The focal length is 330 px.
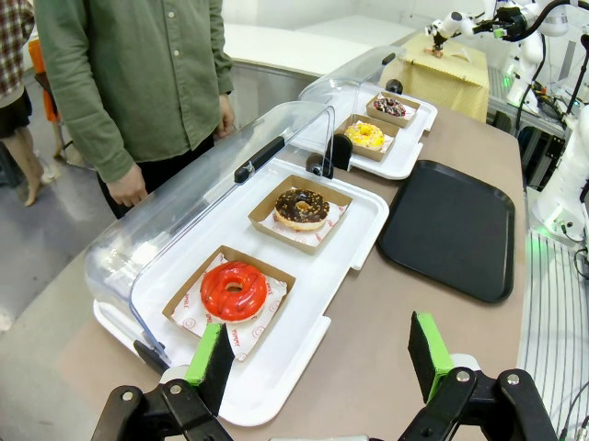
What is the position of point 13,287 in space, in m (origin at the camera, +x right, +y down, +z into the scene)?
(-1.639, 0.360, 1.424)

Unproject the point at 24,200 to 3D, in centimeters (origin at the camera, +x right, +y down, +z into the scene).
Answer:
(-202.6, -18.6, 191.6)

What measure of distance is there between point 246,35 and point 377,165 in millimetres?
1265

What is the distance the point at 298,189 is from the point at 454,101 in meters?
1.38

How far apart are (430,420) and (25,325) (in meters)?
1.90

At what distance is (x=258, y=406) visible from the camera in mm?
358

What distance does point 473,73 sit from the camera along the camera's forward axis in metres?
1.48

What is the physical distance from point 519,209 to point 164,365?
768 millimetres

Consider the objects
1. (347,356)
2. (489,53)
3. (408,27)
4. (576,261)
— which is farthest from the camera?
(408,27)

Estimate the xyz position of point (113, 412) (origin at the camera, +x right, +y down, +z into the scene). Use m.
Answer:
(-0.055, 0.057, 0.080)

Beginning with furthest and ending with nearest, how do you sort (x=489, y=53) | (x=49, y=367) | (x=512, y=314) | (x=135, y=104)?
(x=489, y=53) → (x=49, y=367) → (x=135, y=104) → (x=512, y=314)

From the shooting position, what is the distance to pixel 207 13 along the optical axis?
626mm

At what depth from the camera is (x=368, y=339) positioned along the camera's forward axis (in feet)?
1.43

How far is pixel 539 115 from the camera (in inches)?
56.46

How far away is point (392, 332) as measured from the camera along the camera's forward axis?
443 millimetres

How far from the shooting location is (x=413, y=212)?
0.62 meters

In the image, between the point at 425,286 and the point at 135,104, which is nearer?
the point at 425,286

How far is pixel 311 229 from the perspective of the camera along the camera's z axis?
0.55 metres

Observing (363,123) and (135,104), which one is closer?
(135,104)

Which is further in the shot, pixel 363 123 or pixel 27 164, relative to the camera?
pixel 27 164

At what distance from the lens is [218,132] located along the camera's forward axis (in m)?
0.88

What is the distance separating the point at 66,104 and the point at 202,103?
1.075ft

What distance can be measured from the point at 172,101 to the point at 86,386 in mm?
564
